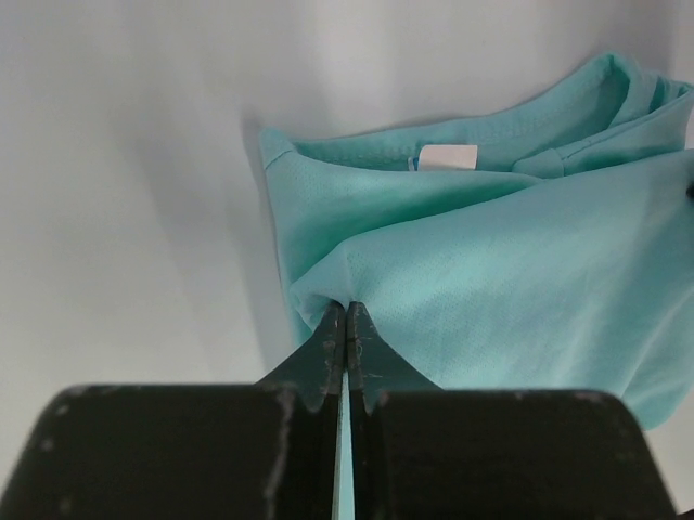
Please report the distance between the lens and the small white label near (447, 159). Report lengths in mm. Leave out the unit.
177
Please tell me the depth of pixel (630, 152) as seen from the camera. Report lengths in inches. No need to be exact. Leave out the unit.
7
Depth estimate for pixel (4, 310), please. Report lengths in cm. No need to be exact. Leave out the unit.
17
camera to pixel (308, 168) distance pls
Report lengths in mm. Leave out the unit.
159
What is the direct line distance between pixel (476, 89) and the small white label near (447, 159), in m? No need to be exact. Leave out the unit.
0.04
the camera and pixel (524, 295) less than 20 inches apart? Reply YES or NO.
YES
